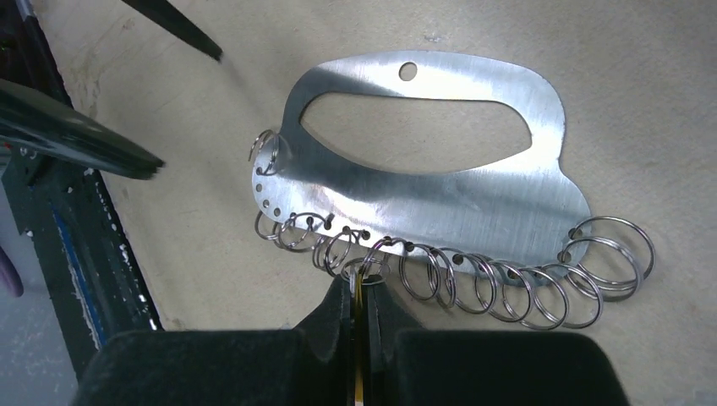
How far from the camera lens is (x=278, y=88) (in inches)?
7.38

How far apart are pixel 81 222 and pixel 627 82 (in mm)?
350

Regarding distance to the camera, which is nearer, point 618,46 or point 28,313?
point 618,46

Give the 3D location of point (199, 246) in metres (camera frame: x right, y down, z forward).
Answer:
(-0.100, 0.023, 0.221)

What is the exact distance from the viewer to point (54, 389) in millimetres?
301

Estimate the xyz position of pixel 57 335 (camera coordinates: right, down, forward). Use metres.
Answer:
(-0.253, 0.104, 0.297)

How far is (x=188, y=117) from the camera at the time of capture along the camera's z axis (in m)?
0.222

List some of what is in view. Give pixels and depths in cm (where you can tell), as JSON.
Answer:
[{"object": "keyring", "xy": [457, 260]}, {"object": "yellow key", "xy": [362, 289], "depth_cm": 12.0}]

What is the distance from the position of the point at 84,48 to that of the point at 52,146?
0.240 meters

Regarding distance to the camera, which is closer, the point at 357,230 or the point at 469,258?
the point at 469,258

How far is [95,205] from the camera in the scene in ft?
0.897

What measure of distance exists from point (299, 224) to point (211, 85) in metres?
0.102

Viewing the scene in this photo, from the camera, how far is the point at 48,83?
0.994 feet

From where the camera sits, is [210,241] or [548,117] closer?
[548,117]

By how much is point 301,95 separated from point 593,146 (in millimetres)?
128

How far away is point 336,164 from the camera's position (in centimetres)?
17.1

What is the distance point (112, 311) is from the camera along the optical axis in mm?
262

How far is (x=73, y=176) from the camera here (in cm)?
28.7
